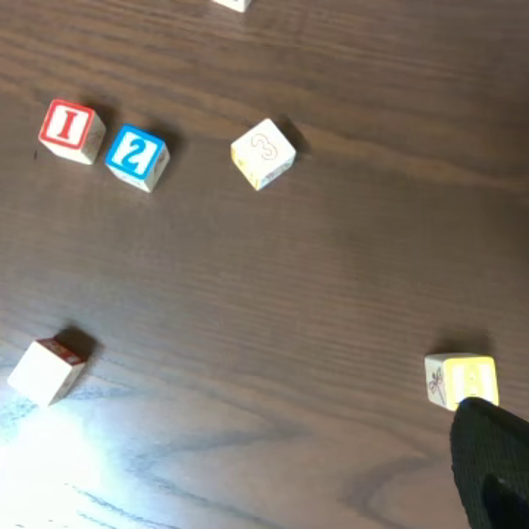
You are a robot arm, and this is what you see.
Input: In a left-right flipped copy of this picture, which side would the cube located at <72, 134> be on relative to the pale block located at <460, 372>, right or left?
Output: Right.
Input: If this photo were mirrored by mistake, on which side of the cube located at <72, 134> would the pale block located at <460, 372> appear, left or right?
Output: Left.
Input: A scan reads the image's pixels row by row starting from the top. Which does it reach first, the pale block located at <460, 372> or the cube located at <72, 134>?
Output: The cube.
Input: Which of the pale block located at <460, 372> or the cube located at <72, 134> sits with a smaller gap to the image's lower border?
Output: The pale block.
